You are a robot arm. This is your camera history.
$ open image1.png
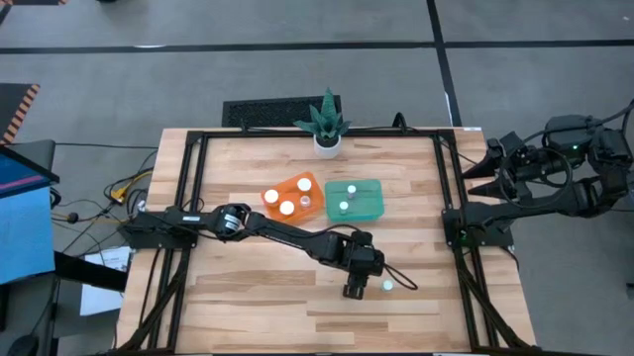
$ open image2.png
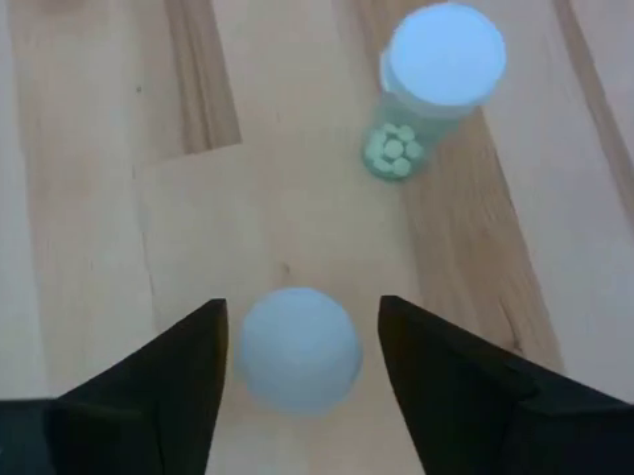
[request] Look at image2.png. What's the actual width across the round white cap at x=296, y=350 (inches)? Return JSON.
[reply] {"result_in": 1.0}
